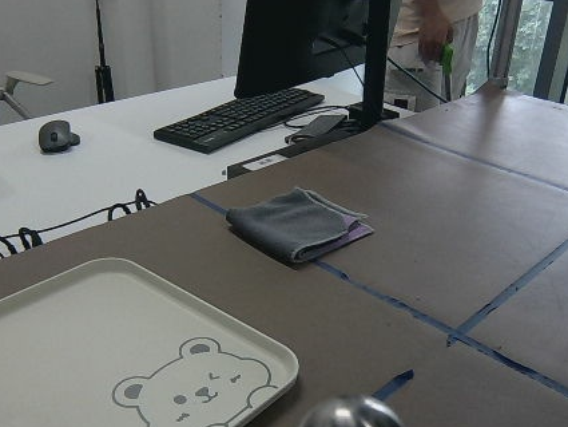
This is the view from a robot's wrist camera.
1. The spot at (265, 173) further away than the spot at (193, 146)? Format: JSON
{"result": false}
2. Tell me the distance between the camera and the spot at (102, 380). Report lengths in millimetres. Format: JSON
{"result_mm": 490}
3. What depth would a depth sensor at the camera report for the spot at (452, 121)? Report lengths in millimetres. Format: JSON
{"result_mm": 1097}
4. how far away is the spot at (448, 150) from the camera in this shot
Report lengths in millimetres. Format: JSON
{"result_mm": 971}
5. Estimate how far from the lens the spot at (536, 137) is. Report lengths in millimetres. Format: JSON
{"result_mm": 1041}
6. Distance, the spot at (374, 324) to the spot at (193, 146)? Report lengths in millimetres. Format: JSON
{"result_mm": 757}
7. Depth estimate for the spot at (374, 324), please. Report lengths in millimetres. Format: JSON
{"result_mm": 567}
